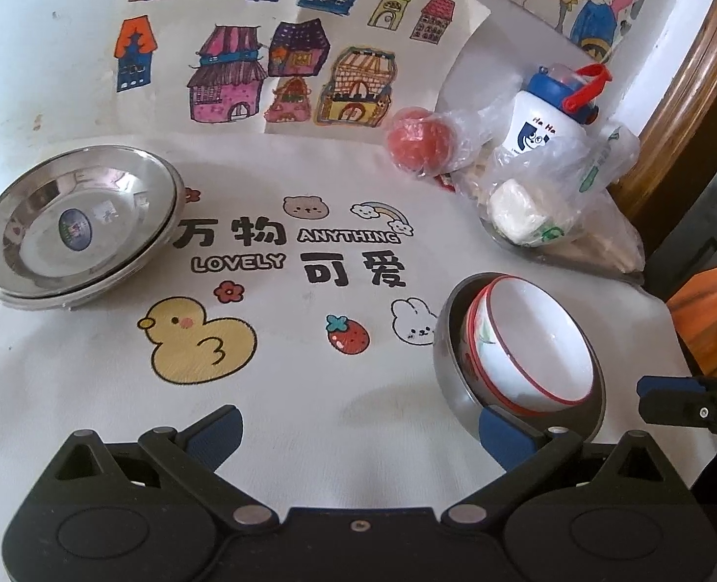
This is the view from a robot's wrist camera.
Operator: Report the depth value at pixel (477, 45).
Robot: Approx. 348 millimetres.
Operator: 700 millimetres: is pixel (646, 186) farther than that from the camera? Return a boolean.
Robot: False
Operator: Could you estimate how far pixel (499, 103) is from the camera?
Robot: Approx. 384 millimetres.
Operator: Not the pixel distance, the real one: how far is pixel (499, 103) from pixel (522, 65)?
Robot: Approx. 75 millimetres.
Operator: What's the length of the vector from pixel (626, 80) to pixel (245, 72)?
Robot: Approx. 582 millimetres.
Operator: Which is farther away in this picture, pixel (626, 80) or pixel (436, 387)?
Robot: Pixel (626, 80).
Operator: When you look at this picture and think about how far things are from the camera, which would you say is nearer, pixel (522, 65) or pixel (245, 72)?
Robot: Pixel (245, 72).
